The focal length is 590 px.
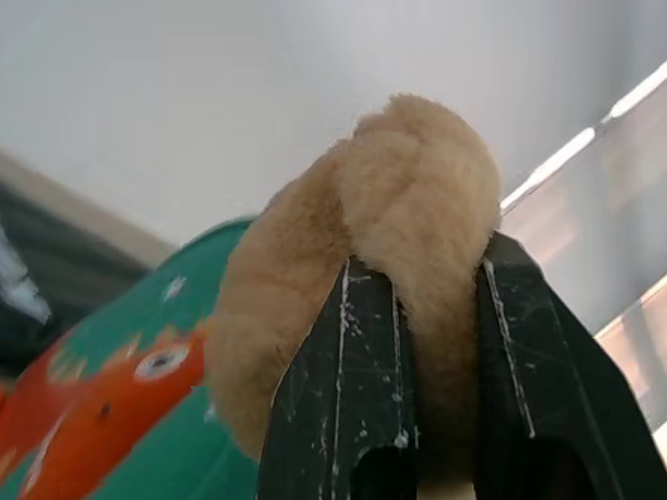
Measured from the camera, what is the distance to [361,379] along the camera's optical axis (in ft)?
0.213

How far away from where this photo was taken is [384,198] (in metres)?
0.085

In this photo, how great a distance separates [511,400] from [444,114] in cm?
5.1

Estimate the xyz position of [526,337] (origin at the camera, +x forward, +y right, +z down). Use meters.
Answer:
(0.066, 0.022, 0.010)

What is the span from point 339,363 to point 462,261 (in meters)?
0.022

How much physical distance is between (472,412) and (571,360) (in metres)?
0.015

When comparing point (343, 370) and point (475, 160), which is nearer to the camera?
point (343, 370)

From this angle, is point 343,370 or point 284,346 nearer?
point 343,370

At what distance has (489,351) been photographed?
0.223 ft

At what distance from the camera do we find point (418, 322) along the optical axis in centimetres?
7.3

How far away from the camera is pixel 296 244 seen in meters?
0.104

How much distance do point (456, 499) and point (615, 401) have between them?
0.029 meters

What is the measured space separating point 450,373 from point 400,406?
0.013m

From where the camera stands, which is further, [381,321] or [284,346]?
[284,346]

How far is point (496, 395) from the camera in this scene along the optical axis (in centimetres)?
6.5

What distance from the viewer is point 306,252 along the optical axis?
0.333 ft

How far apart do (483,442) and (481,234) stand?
28 millimetres

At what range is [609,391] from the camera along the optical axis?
61mm

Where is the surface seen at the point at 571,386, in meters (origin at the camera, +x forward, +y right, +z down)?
(0.061, 0.025, 0.015)

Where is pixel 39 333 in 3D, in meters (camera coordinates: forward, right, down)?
(0.447, -0.215, 0.061)

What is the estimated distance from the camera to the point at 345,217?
9.1 cm
